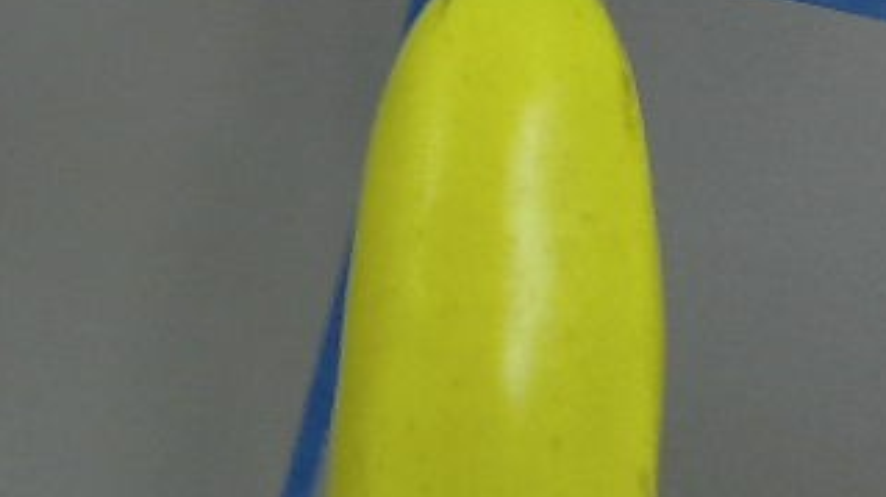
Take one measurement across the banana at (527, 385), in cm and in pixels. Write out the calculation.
Physical span: about 3.5 cm
Endpoints: (343, 374), (659, 393)
Span in pixels = sqrt((659 - 343)^2 + (393 - 374)^2) = 317 px
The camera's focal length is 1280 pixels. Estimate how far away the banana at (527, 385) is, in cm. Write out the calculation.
Distance from the camera = focal length * physical span / span in pixels = 1280 * 3.5 / 317 = 14.1 cm
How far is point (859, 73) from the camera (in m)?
0.390
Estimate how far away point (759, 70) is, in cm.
39.7
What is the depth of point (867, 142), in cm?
38.8
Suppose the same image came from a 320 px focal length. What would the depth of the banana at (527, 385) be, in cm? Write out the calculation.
Distance from the camera = focal length * physical span / span in pixels = 320 * 3.5 / 317 = 3.5 cm
